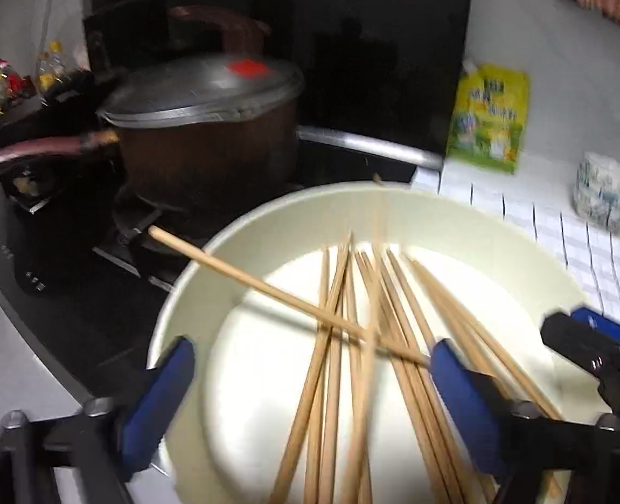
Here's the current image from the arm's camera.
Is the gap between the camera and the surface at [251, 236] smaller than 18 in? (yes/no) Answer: Yes
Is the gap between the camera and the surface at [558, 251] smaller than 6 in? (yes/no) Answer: No
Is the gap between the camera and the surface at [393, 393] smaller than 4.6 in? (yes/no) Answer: No
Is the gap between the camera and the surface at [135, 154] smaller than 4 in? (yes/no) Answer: No
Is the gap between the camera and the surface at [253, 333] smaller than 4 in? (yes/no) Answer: No
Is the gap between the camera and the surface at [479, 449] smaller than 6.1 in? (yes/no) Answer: Yes
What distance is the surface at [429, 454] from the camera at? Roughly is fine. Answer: 6 in
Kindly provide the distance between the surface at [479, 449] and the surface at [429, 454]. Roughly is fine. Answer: 4 in
